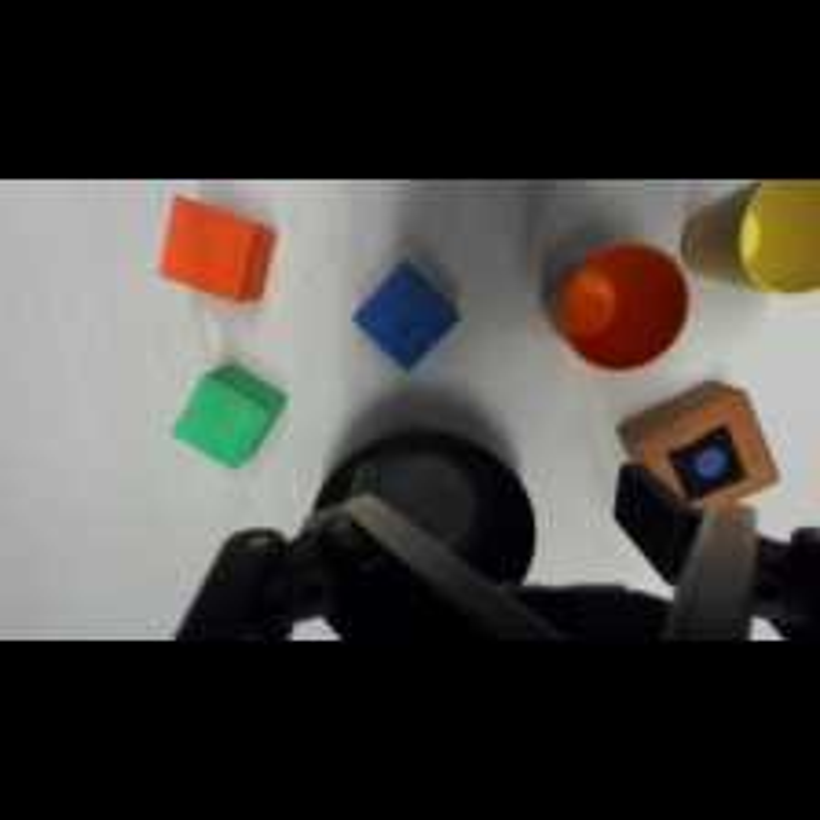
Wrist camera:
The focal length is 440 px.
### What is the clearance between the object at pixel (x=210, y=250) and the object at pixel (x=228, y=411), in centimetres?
5.4 centimetres

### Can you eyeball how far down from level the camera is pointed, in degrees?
76°

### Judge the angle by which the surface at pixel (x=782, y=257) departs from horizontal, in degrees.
82°

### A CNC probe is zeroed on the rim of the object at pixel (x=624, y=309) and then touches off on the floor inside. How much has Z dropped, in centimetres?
7.5 centimetres

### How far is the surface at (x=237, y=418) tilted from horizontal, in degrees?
2°

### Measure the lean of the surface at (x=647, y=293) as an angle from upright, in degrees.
6°

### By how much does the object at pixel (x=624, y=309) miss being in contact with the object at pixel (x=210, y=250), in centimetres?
19.7 centimetres

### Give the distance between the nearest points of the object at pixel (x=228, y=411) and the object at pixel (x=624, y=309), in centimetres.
20.6 centimetres

